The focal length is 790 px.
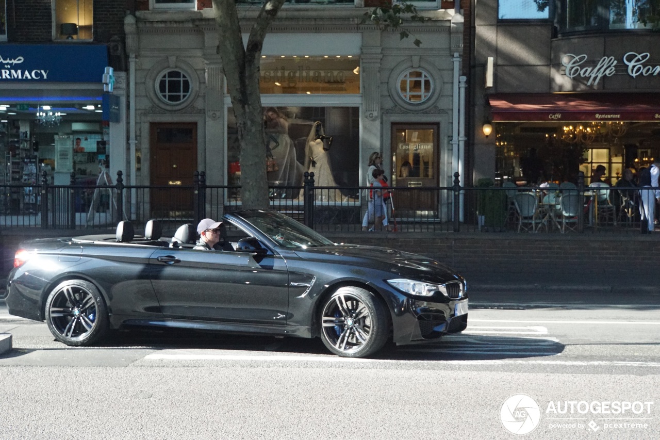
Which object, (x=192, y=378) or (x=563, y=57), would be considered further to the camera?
(x=563, y=57)

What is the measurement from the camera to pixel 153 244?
8375mm

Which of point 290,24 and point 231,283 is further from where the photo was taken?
point 290,24

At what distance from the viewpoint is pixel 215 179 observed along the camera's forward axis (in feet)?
64.7

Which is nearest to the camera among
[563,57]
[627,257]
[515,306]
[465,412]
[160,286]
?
[465,412]

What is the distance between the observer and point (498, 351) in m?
7.92

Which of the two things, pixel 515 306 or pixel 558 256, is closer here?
pixel 515 306

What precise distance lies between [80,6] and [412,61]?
28.0 feet

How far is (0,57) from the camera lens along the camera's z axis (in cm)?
1970

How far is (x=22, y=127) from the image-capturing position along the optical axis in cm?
2047

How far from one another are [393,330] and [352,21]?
43.0 ft

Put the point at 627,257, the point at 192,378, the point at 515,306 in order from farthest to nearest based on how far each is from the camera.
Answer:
1. the point at 627,257
2. the point at 515,306
3. the point at 192,378

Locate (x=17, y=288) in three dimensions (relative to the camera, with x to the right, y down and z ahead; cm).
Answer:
(-327, 71, 833)

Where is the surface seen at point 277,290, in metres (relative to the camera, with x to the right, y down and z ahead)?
(-0.50, 0.67, 7.58)

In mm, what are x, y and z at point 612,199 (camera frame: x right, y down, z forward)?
(5131, -374, 14414)

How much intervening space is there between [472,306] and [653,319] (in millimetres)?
2504

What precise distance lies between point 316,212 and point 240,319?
23.9 ft

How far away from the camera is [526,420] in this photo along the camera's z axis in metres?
5.49

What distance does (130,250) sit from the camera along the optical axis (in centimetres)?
817

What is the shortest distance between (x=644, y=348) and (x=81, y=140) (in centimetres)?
1597

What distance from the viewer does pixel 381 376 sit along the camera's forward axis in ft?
22.2

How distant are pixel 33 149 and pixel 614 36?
14.7 meters

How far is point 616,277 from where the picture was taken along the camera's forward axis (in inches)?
561
